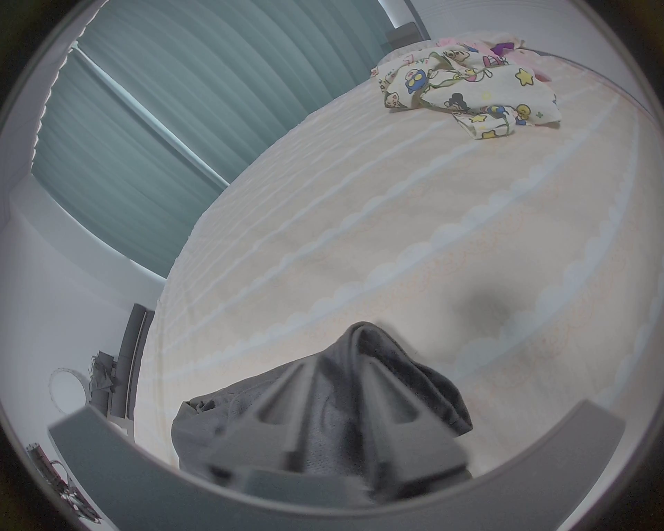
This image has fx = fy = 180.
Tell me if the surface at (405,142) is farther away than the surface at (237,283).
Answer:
Nope.
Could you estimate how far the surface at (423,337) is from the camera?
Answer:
The camera is separated from the surface at (423,337) by 3.7 in.
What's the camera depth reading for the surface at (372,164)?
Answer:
By my estimate, the surface at (372,164) is 8.3 in from the camera.
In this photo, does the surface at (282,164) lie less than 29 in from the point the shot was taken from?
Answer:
Yep.
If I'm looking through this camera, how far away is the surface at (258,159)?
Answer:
Along the camera's viewing axis, the surface at (258,159) is 33.8 in out.
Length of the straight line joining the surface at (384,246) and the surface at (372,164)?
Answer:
Going straight from the surface at (384,246) to the surface at (372,164) covers 5.4 in.
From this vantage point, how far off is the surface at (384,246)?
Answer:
The depth of the surface at (384,246) is 5.6 in.
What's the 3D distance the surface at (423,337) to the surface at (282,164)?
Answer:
The segment joining the surface at (423,337) and the surface at (282,164) has a length of 21.1 in.
